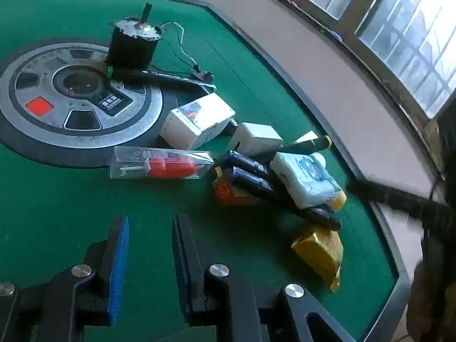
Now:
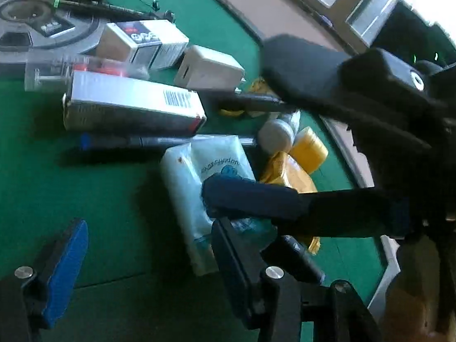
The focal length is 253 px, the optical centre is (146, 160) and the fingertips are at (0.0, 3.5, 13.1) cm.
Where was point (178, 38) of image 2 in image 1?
[227, 112]
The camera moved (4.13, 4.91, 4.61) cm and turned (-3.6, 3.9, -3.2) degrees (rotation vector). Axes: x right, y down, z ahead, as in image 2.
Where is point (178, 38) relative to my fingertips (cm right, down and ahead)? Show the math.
Match in image 1: (227, 112)
Lens distortion: too large to triangulate
Depth ~ 20.9 cm
Right of the camera ~ 2.9 cm
Down from the camera ~ -11.1 cm
From the fingertips = (right, down, depth) - fingertips = (2.9, -11.1, 20.9) - (0.0, 3.5, 13.1) = (2.9, -14.6, 7.8) cm
Between the fingers? no
